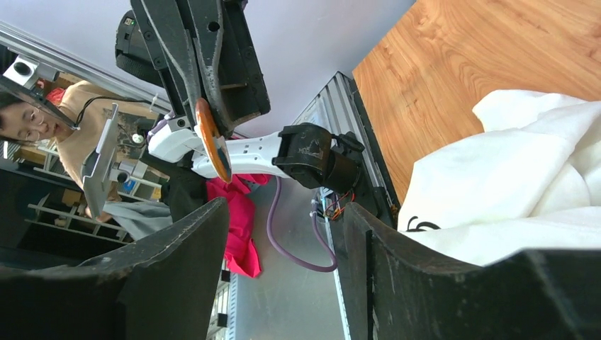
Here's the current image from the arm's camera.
What's the distance from my viewpoint to the spot at pixel (x=193, y=244)? -> about 99 millimeters
Which is further into the scene, the spot at pixel (x=103, y=110) or the spot at pixel (x=433, y=42)? -> the spot at pixel (x=103, y=110)
Which has the larger depth value, the spot at pixel (x=565, y=269) or the spot at pixel (x=210, y=276)? -> the spot at pixel (x=210, y=276)
Quick one: depth of the spot at pixel (x=368, y=35)? -> about 667 millimeters
Estimate how far from the lens the spot at pixel (x=314, y=86) is. -> about 749 millimeters
